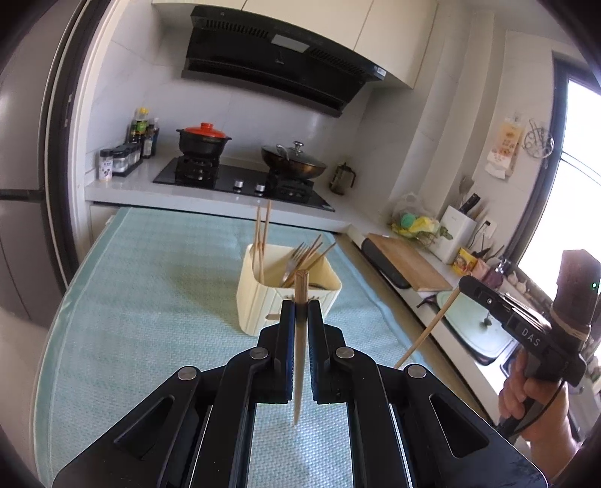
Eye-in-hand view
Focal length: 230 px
Looking through the camera, the spot at (410, 194) is about 1039 millimeters away.
Of the spot at (132, 150) and the spot at (383, 203), the one in front from the camera's view is the spot at (132, 150).
The picture puts the spot at (262, 133) at a depth of 1165 millimeters.
Of the spot at (261, 424) and the spot at (192, 216), the one farther from the camera is the spot at (192, 216).
